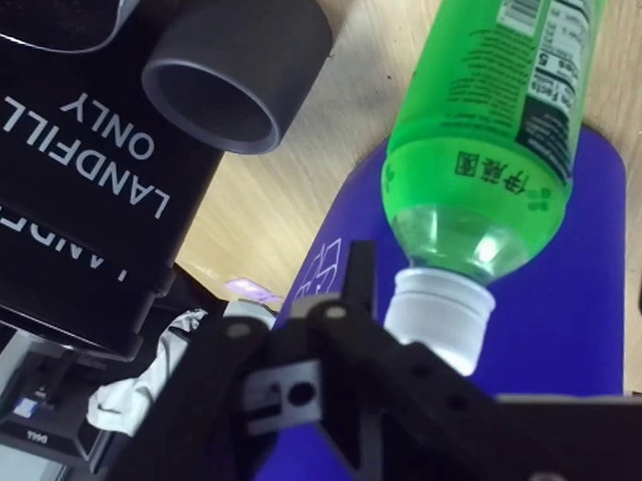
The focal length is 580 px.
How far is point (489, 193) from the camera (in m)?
0.175
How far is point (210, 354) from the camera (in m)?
0.104
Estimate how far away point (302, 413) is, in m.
0.117
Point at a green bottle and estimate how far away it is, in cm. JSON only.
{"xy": [483, 141], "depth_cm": 17.9}
